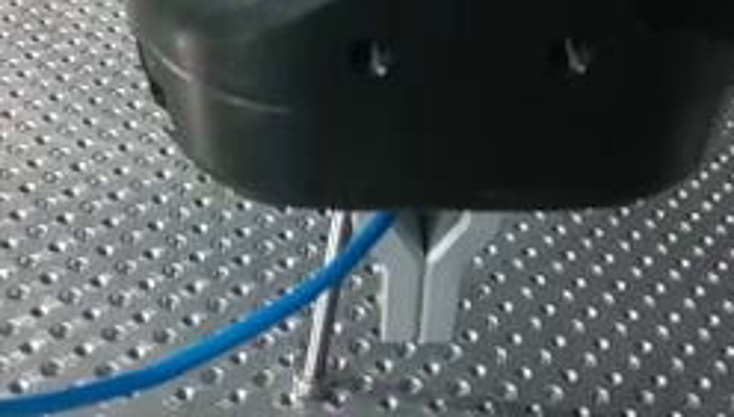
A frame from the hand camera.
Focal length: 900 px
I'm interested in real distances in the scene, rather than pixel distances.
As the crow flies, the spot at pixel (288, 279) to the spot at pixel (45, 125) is 16.1 centimeters.
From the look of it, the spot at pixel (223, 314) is 37.4 centimeters from the camera.
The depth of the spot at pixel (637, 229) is 47.2 centimeters.
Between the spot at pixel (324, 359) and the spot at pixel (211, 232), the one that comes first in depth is the spot at pixel (324, 359).
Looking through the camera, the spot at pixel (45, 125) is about 46.0 centimeters away.
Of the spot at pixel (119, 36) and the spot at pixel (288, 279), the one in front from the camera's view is the spot at pixel (288, 279).
